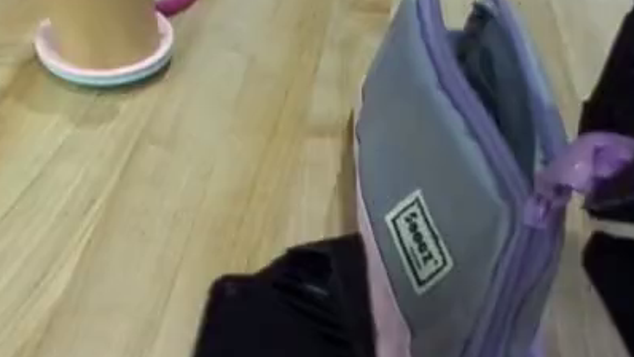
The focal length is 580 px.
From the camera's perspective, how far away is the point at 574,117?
38.8 cm

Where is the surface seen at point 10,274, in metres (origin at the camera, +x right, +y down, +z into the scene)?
(-0.137, 0.043, 0.264)

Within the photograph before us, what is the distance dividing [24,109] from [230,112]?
114 millimetres

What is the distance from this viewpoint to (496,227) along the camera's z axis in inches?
7.62

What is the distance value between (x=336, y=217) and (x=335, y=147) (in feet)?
0.177

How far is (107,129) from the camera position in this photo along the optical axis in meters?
0.333

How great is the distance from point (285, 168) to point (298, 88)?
7.2cm

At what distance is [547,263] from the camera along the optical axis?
190mm

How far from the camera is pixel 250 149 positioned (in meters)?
0.335

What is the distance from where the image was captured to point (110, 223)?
0.289m

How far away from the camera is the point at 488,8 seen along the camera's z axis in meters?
0.301

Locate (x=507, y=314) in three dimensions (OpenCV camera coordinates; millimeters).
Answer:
(66, 47, 197)

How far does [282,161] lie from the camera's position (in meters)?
0.331

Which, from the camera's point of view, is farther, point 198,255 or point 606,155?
point 198,255

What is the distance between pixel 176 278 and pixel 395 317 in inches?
4.12

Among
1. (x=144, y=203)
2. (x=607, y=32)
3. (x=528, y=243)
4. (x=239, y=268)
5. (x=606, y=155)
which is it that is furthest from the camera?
(x=607, y=32)

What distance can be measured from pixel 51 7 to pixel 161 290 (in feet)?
0.564

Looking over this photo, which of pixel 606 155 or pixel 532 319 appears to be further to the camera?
pixel 532 319

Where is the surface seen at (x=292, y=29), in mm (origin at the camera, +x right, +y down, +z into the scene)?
(-17, -106, 422)

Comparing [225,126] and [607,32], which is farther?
[607,32]

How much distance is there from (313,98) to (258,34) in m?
0.074

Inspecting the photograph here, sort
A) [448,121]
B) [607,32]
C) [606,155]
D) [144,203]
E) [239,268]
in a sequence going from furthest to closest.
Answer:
[607,32], [144,203], [239,268], [448,121], [606,155]

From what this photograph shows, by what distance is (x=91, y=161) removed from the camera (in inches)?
12.44
